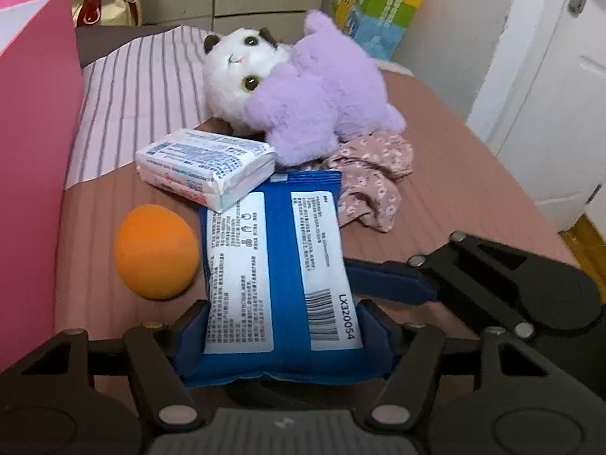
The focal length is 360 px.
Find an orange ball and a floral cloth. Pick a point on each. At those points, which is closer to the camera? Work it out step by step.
Orange ball: pixel (157, 254), depth ≈ 14.5 cm
Floral cloth: pixel (370, 177), depth ≈ 20.3 cm
Comparison: 14.5 < 20.3
Answer: orange ball
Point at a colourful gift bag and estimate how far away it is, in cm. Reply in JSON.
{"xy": [379, 8], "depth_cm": 60.3}
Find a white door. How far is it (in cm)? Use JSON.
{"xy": [569, 70], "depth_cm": 54.7}
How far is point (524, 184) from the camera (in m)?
0.830
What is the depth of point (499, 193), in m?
0.259
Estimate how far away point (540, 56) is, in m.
0.513
